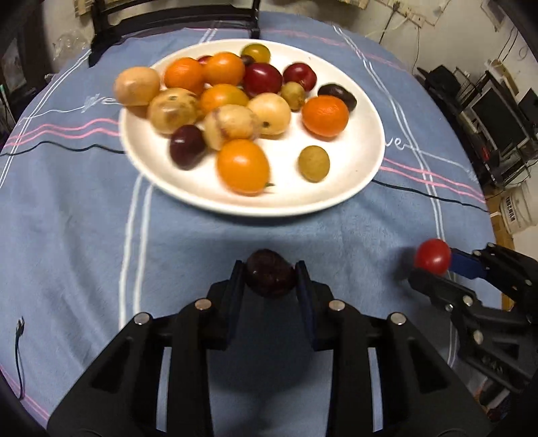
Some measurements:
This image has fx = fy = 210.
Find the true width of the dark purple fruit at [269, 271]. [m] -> Looks like 0.030 m.
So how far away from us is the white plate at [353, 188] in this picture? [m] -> 0.135 m from the camera.
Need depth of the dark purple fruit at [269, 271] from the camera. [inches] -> I'd say 4.2 in.
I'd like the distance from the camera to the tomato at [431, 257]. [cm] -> That's 10.4 cm.
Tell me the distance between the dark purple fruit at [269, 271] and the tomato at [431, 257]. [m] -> My estimate is 0.109 m.
